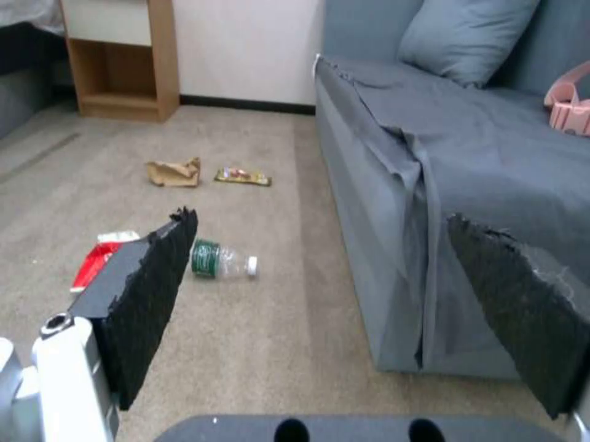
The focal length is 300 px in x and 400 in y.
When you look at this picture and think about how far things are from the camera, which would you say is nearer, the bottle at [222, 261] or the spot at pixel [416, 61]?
The bottle at [222, 261]
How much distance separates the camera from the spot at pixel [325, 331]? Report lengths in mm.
622 mm
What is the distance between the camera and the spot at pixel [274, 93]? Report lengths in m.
1.818 m
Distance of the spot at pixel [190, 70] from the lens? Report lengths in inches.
69.1 in
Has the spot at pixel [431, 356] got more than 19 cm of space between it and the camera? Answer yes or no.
Yes
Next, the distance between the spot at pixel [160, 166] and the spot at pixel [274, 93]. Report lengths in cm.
97.0 cm
